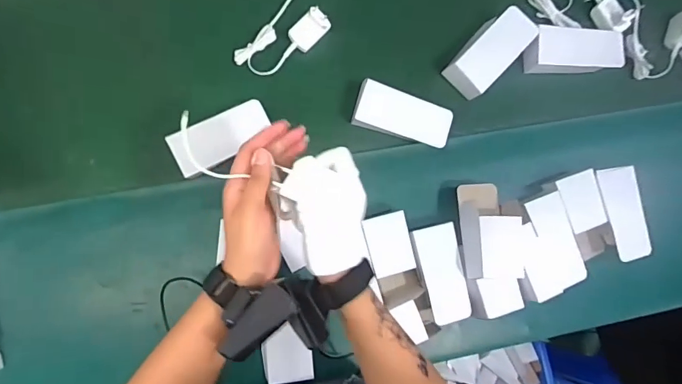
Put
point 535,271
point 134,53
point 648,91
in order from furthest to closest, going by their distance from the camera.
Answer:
point 648,91 → point 134,53 → point 535,271

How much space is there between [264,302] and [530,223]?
0.46 m

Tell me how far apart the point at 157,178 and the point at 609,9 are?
0.81m

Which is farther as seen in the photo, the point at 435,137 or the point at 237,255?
the point at 435,137

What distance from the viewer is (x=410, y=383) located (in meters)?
0.39

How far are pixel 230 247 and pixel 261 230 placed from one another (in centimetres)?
3.1

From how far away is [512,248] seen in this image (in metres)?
0.65

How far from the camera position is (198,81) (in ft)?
2.50

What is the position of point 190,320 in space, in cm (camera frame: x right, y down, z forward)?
(-13.2, 11.3, 36.6)

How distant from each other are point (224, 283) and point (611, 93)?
0.77m

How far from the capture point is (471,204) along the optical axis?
2.097ft

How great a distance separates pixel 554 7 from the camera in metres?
0.77

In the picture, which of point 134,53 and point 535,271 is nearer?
point 535,271

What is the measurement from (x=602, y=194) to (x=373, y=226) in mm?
368

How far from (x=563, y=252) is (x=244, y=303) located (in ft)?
1.71

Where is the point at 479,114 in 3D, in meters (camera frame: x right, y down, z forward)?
(0.223, -0.125, 0.734)

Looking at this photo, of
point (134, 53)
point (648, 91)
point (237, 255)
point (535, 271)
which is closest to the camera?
point (237, 255)

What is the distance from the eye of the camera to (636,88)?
0.81 m

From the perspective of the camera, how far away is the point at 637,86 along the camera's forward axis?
80.9 centimetres

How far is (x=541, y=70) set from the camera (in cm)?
73.5

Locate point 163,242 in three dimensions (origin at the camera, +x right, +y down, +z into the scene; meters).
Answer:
(-0.259, 0.073, 0.612)

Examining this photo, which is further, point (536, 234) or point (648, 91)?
point (648, 91)

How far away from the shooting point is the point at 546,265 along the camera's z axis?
654 millimetres
